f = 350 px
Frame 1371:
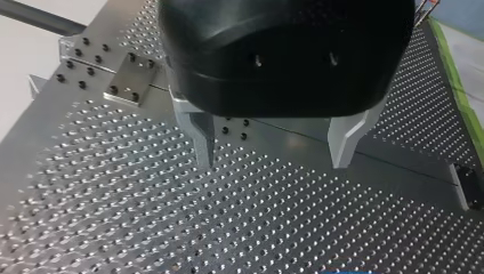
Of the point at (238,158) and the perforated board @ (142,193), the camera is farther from the point at (238,158).
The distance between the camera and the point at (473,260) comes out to 538 mm.
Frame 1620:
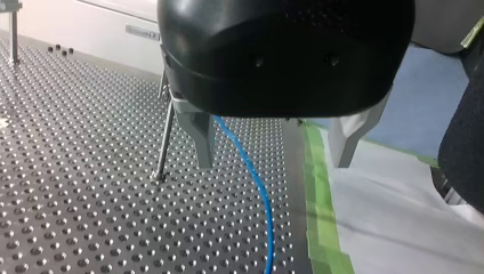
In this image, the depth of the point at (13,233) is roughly 304 mm.
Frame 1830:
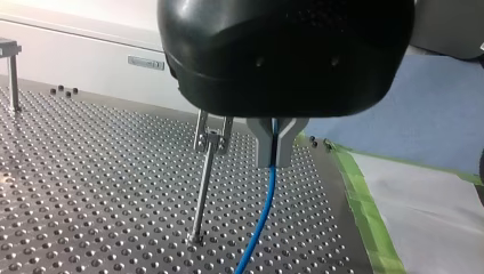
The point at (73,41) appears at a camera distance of 1130 mm.
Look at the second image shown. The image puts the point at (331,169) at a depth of 607 mm.
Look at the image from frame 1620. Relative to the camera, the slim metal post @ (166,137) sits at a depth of 415 mm.
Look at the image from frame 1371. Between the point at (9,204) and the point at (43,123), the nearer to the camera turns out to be the point at (9,204).
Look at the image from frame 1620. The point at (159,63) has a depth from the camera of 1244 mm.
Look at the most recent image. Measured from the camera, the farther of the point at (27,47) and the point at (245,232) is the point at (27,47).
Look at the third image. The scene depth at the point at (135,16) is 1336 mm.
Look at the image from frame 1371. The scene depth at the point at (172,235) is 402 mm.
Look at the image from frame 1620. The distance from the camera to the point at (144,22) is 1188 mm.
